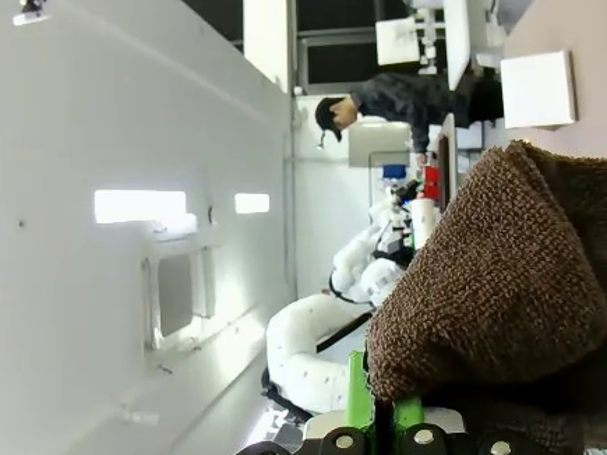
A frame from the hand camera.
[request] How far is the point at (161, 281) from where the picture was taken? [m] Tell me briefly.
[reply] 3.1m from the camera.
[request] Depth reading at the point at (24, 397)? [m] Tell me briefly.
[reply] That's 1.9m.
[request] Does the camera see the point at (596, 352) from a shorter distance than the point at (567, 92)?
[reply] Yes.
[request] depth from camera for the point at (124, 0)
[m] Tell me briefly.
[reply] Estimated at 2.8m.
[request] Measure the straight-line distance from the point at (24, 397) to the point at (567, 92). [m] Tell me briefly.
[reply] About 2.2m.
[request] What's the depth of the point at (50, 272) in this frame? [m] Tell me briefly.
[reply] Its depth is about 2.1m.
